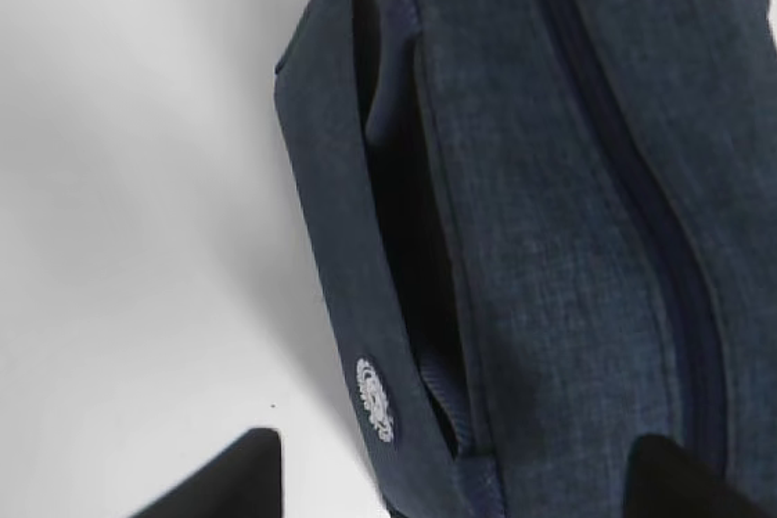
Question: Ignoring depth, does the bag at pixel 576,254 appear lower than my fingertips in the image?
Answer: No.

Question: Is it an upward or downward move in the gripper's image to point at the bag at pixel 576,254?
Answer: Shift up, then it points at the bag at pixel 576,254.

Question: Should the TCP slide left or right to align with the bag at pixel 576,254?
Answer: For the bag at pixel 576,254, it's right.

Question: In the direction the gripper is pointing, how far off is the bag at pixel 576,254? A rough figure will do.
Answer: 24 millimeters.

